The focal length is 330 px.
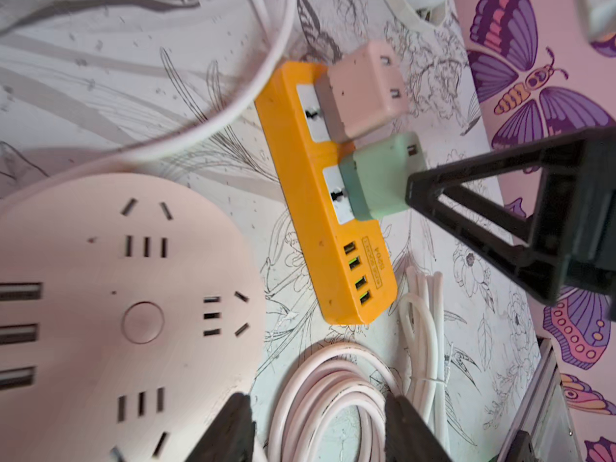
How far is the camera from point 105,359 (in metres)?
0.115

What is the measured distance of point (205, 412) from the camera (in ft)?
0.438

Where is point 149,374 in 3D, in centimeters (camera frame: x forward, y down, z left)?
(12.3, 4.9, 5.7)

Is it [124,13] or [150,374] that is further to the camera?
[124,13]

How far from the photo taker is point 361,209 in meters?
0.202

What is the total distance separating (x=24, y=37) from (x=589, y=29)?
22.9cm

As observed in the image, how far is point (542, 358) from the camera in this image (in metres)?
0.488

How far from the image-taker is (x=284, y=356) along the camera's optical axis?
0.649 feet

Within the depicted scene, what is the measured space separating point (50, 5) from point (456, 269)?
0.368 m

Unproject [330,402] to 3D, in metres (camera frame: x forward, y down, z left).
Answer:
(0.190, 0.092, -0.013)

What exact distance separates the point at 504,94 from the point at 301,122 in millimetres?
460

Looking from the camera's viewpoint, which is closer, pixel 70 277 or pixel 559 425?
pixel 70 277

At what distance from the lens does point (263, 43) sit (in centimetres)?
22.2

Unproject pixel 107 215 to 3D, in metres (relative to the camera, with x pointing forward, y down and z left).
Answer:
(0.122, -0.005, 0.072)

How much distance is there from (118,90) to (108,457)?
0.463ft

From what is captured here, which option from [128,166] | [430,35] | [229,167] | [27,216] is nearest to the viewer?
[27,216]

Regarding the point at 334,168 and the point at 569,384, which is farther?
the point at 569,384

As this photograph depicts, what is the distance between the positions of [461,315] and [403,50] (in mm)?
276

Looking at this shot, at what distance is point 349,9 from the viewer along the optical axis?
29.4 centimetres

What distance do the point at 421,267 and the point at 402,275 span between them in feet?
0.108

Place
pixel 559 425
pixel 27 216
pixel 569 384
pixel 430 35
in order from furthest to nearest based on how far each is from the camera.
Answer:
pixel 569 384, pixel 559 425, pixel 430 35, pixel 27 216

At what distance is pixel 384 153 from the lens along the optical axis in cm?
18.5

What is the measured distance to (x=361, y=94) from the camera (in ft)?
0.611
